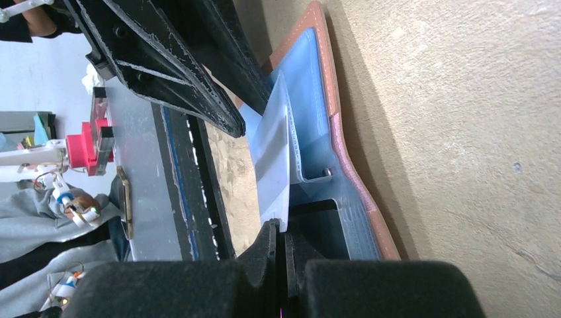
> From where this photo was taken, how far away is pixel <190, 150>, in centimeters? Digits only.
31.3
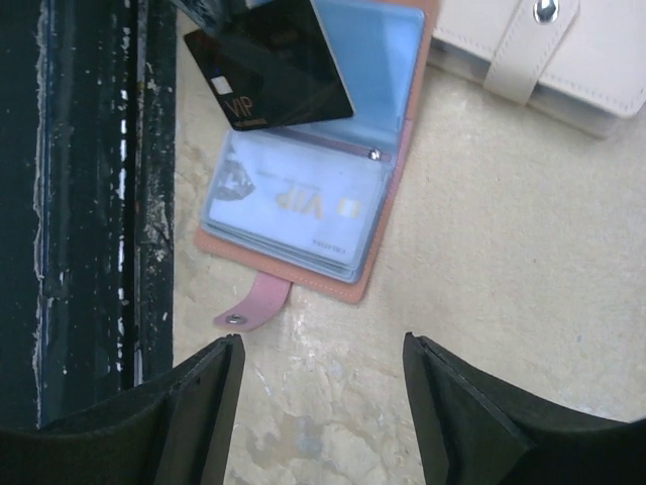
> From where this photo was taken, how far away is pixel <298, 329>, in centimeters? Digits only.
24.7
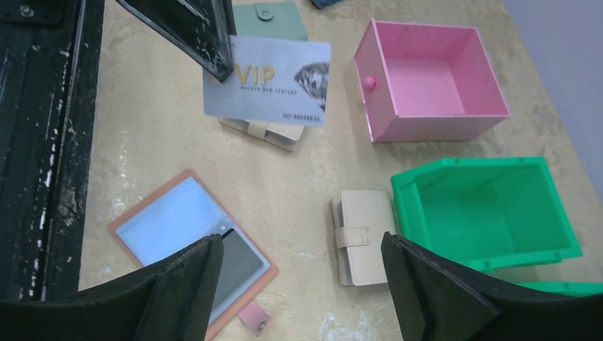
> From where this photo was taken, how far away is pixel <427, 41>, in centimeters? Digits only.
45.5
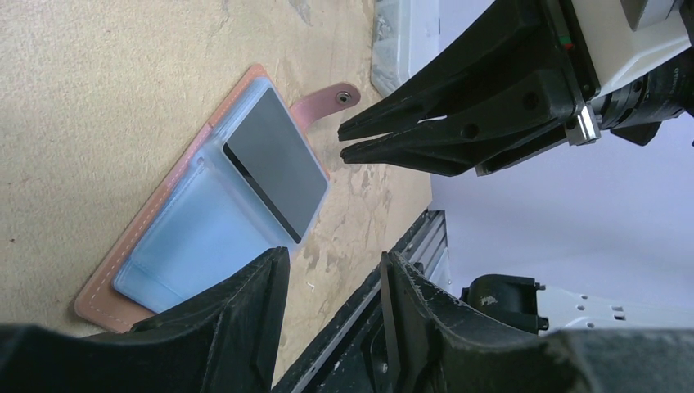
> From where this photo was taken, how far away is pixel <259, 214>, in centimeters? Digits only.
20.2
